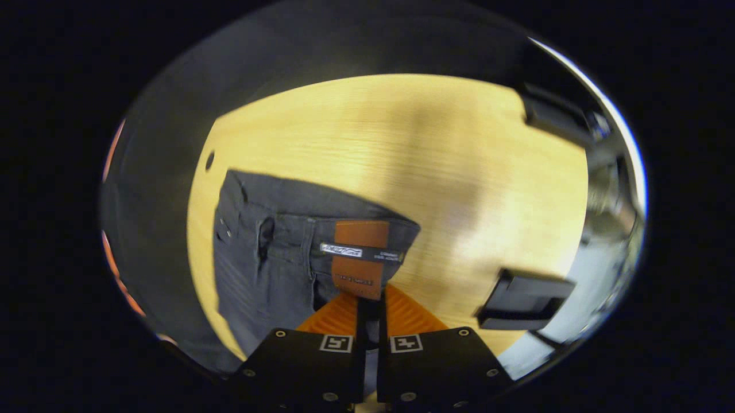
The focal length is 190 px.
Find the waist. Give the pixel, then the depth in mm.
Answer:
(322, 229), 145 mm

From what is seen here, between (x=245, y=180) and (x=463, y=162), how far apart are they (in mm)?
257

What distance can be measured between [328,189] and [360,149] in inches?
1.85

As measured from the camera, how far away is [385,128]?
0.450ft

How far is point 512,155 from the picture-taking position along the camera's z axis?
0.099m

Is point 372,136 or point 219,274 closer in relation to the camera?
point 372,136

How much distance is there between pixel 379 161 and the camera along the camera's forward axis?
0.139 meters

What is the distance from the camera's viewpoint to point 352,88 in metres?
0.150

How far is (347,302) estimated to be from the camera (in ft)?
0.359

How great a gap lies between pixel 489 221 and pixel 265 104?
1.151ft

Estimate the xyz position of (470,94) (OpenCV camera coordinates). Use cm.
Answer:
(8.7, -11.4, 10.9)

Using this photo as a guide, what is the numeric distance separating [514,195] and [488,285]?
0.250ft

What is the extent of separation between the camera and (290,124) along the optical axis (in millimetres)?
184

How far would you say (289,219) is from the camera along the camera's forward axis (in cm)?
16.0

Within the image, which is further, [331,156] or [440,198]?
[331,156]

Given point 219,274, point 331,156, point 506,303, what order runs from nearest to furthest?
point 506,303
point 331,156
point 219,274

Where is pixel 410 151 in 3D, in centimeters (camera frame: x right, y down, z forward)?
(3.1, -5.1, 13.0)

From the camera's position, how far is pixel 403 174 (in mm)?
132
